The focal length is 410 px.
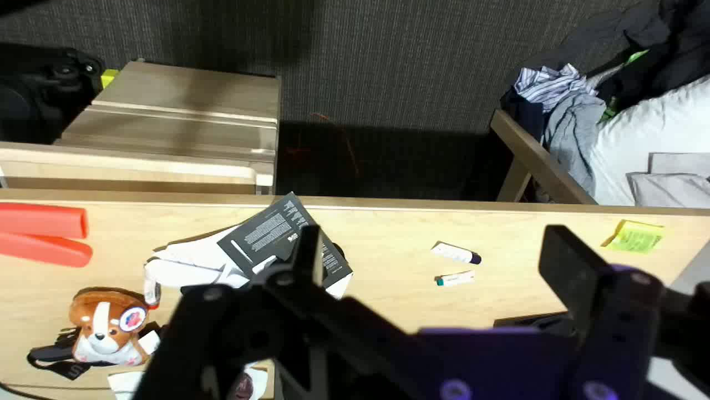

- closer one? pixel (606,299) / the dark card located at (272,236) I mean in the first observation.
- pixel (606,299)
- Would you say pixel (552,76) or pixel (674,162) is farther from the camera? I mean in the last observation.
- pixel (552,76)
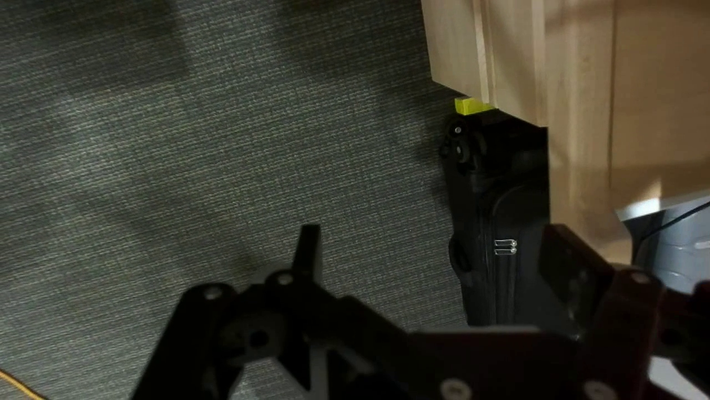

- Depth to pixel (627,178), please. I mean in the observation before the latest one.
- 106.2 centimetres
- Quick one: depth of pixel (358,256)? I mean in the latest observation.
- 99.5 centimetres
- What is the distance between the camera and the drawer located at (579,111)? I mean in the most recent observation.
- 17.0 centimetres
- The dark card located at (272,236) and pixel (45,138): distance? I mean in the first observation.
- 83.7 centimetres
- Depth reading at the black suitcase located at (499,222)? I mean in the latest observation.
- 73.4 centimetres
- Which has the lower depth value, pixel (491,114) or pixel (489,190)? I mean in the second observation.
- pixel (489,190)
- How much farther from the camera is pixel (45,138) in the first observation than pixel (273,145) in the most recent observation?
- 15.6 centimetres
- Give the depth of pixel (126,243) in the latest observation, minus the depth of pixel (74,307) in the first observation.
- 34.8 centimetres
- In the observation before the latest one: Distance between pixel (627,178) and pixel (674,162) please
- 10.3 centimetres
